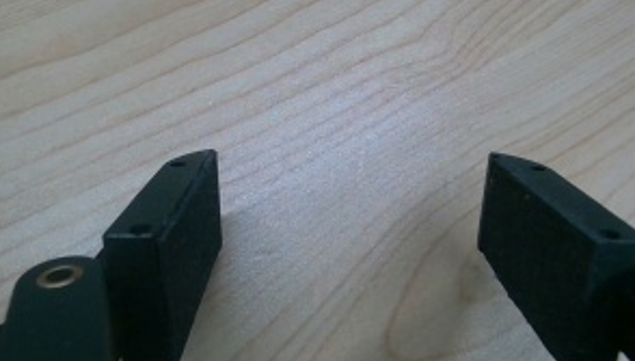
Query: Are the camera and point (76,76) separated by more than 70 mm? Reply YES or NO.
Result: YES
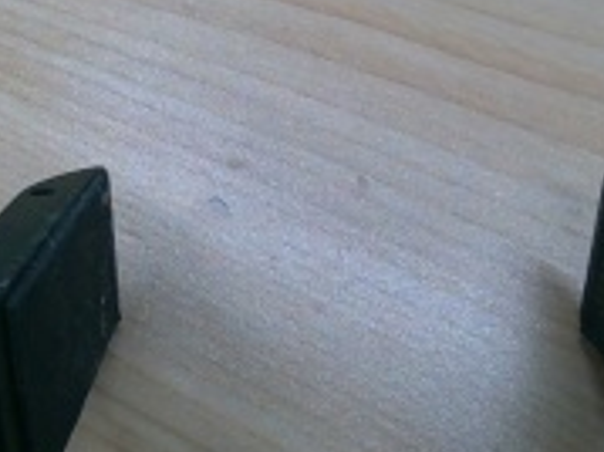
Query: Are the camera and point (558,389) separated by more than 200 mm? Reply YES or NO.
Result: NO
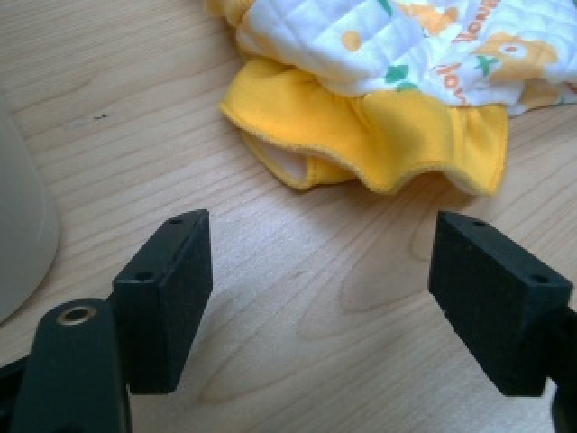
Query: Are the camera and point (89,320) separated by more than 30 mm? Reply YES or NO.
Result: YES
